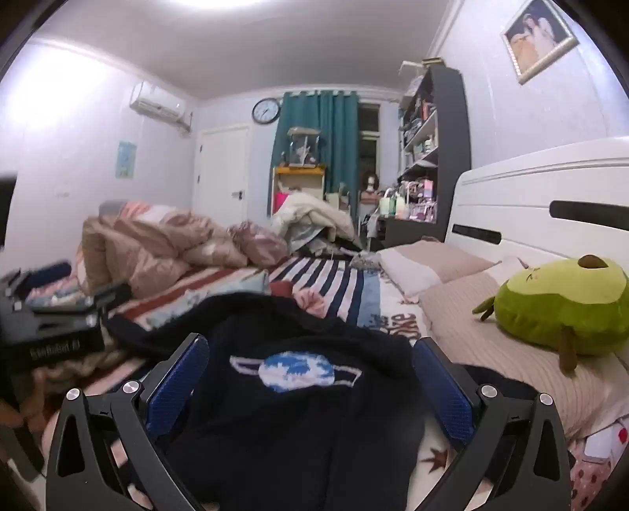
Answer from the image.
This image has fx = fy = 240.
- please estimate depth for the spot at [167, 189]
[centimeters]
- 271.3 cm.
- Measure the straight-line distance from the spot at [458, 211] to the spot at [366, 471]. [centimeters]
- 142.8 cm.
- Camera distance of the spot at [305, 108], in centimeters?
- 266.3 cm.
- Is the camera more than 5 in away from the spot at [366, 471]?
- Yes.
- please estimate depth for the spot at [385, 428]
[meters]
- 0.292 m.
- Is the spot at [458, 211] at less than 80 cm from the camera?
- No.
